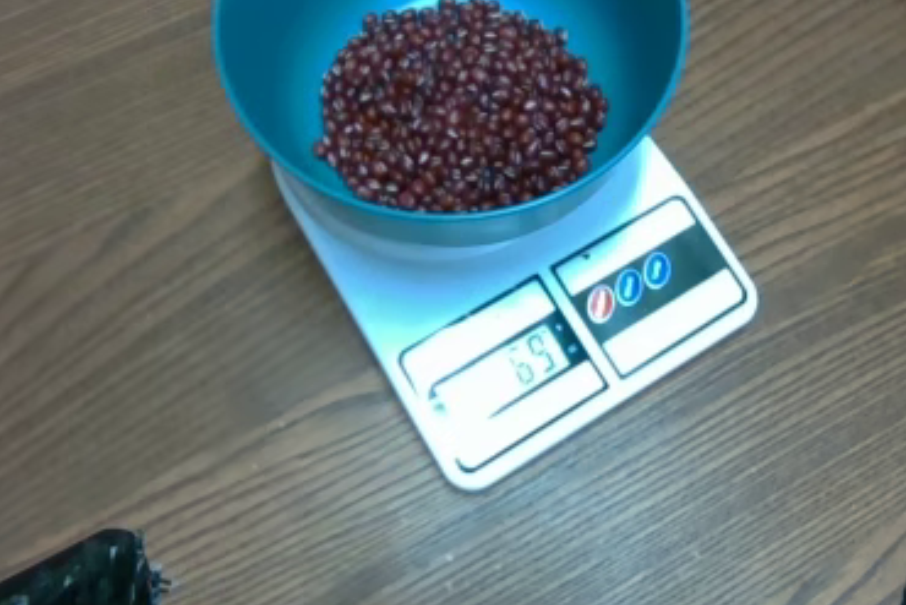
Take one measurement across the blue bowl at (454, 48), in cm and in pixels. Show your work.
True size ≈ 16.5 cm
Opposite edges: (216, 48), (684, 48)
Size in the image = 684 − 216 = 468 px
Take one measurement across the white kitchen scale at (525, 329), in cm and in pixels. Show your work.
True size ≈ 15.1 cm
Opposite edges: (366, 336), (670, 162)
Size in the image = √((670 − 366)² + (336 − 162)²) = 350 px
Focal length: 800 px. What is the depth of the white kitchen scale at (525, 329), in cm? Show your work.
Depth = focal length × true size ÷ size in the image = 800 × 15.1 ÷ 350 = 34.5 cm
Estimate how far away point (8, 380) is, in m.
0.331
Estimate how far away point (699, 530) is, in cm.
32.1
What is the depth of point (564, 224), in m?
0.340
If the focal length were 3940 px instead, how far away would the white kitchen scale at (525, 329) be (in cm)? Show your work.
Depth = focal length × true size ÷ size in the image = 3940 × 15.1 ÷ 350 = 170.0 cm
